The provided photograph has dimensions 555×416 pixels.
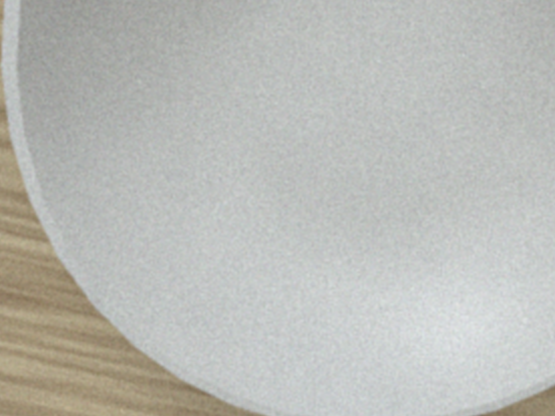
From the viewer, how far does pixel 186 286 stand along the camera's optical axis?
0.557 ft

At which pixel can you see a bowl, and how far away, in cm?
[389,115], 17.2 cm

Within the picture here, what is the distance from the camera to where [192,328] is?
0.17 meters

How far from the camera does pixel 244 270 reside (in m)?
0.18

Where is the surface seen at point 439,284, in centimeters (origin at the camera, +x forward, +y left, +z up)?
(18.2, -4.8, -2.3)

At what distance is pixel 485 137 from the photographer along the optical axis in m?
0.17

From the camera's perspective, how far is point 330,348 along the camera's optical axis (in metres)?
0.18

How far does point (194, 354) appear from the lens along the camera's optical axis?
0.538 feet

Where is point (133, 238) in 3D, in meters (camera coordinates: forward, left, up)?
(0.163, 0.037, -0.008)

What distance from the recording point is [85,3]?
0.471 feet

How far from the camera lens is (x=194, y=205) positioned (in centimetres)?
17.3
